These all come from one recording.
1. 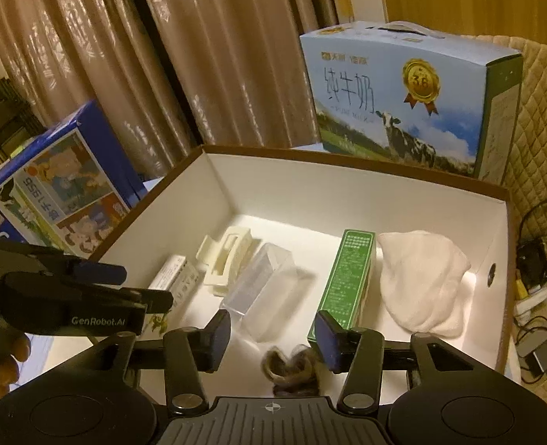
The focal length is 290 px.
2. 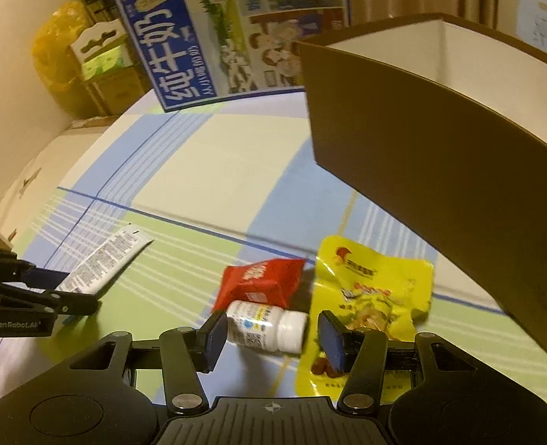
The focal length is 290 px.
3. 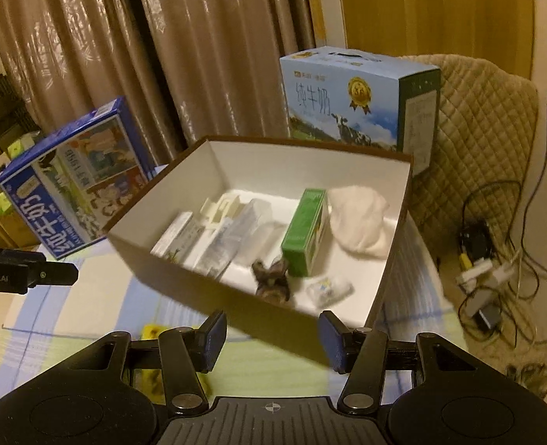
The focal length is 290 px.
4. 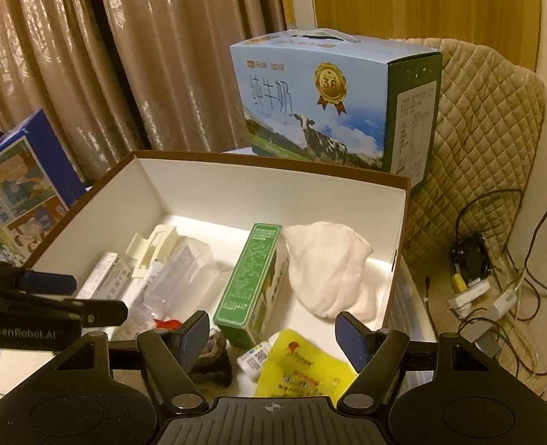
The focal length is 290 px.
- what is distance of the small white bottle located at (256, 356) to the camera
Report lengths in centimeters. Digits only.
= 23.0
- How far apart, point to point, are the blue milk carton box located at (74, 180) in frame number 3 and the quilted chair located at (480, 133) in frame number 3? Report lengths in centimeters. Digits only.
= 84.9
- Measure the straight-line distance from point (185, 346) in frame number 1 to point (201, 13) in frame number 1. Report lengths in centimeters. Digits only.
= 140.7
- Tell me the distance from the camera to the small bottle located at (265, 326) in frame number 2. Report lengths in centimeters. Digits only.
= 15.7
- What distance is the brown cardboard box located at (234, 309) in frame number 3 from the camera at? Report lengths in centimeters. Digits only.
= 27.8
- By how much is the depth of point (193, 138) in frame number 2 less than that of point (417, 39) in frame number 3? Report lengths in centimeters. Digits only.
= 13.1
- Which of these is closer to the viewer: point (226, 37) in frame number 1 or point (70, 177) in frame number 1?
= point (70, 177) in frame number 1
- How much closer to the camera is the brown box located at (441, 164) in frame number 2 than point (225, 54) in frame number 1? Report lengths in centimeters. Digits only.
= 101.7
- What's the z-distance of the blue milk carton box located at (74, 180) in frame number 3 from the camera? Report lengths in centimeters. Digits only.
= 42.3
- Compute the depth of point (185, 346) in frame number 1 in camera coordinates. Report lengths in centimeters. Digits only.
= 8.1
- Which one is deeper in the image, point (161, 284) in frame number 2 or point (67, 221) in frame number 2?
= point (67, 221) in frame number 2
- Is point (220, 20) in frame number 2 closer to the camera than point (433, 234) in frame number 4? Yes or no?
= Yes
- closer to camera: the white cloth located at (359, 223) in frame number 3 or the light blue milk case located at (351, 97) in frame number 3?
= white cloth
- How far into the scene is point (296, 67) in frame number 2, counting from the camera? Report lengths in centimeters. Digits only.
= 33.8
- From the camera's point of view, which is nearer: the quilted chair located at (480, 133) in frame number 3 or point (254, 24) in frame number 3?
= quilted chair located at (480, 133) in frame number 3
